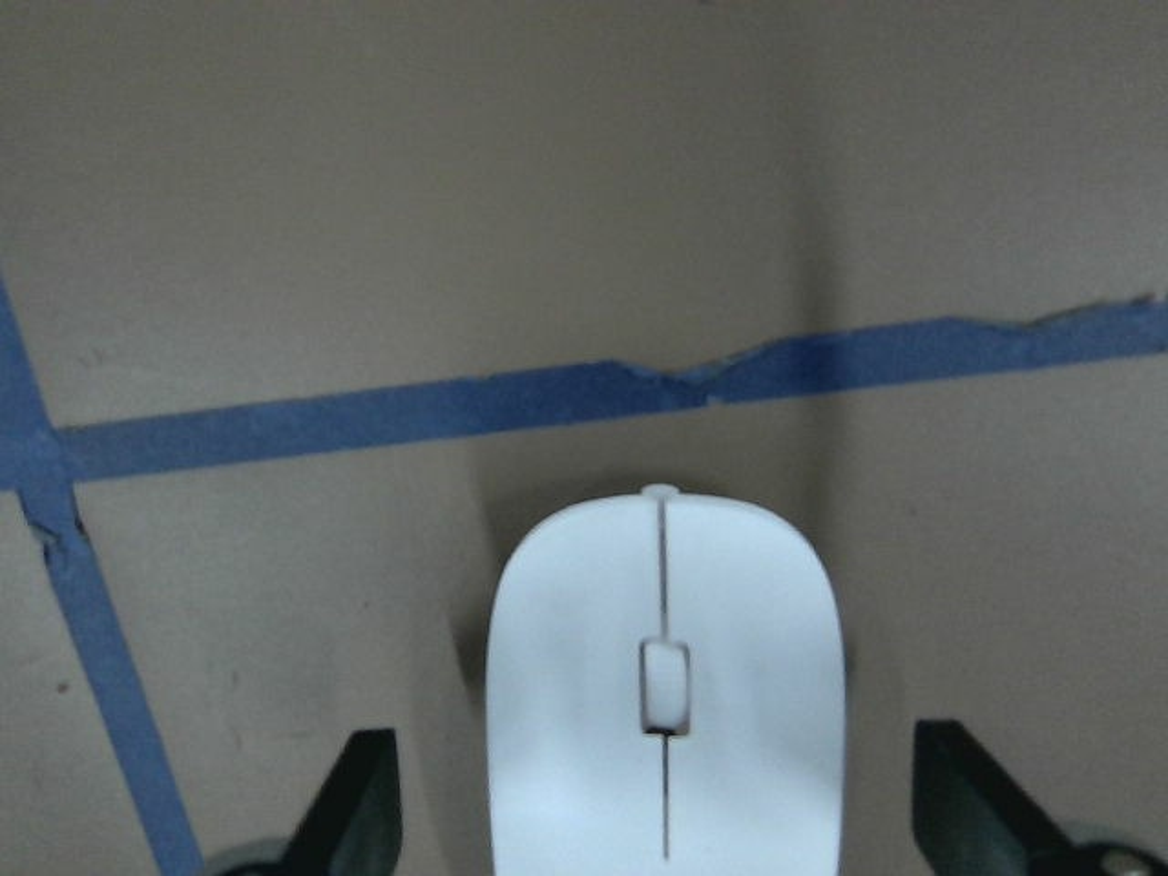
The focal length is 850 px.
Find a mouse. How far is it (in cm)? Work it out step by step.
Location: (667, 646)
Edge pixels: (488, 680), (844, 680)
Size in pixels = 844 - 488 = 356 px
Real size ≈ 5.6 cm
Distance = focal length · real size / size in pixels = 850 · 5.6 / 356 = 13.4 cm
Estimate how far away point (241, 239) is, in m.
0.134
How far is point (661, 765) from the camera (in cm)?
13.4
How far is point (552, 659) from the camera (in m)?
0.133
